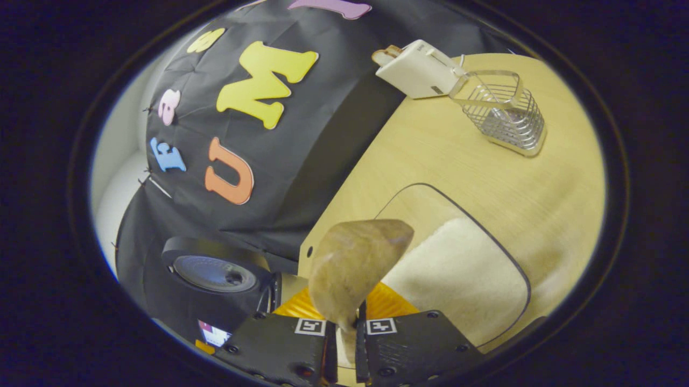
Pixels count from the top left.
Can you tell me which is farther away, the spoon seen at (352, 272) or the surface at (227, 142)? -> The surface at (227, 142).
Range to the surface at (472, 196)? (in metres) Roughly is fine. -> 0.20 metres.
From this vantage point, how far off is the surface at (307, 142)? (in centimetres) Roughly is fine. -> 59 centimetres.
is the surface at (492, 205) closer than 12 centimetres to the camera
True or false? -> False.
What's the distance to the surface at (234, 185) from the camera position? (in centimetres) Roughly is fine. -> 73 centimetres.
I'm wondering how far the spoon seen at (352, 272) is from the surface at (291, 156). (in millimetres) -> 651 millimetres.
